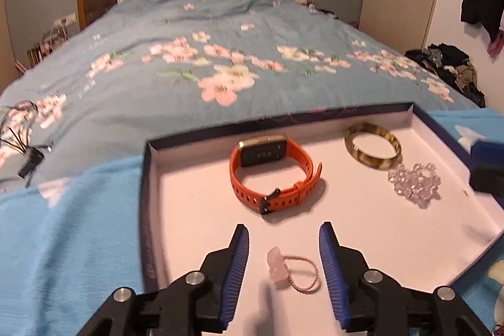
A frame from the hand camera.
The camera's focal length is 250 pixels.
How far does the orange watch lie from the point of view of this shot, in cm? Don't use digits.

twenty centimetres

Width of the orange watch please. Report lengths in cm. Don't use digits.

seven centimetres

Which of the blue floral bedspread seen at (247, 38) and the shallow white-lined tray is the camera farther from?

the blue floral bedspread

